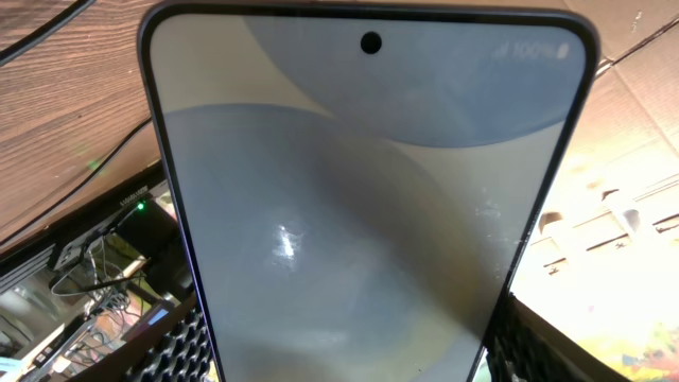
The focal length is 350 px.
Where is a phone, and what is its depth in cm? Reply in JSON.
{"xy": [366, 122], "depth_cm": 6.3}
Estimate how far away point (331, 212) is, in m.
0.072
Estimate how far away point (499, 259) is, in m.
0.076
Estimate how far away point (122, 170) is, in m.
0.405
